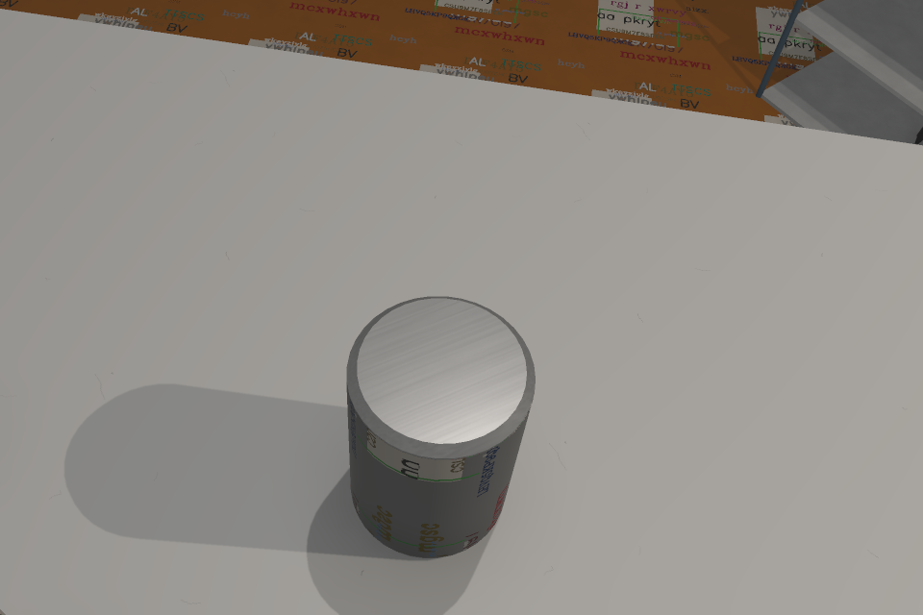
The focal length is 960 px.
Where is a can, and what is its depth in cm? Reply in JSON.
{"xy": [436, 423], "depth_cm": 35.7}
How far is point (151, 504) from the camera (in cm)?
44.5
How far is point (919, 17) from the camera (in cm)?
183.7
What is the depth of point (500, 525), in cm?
45.3
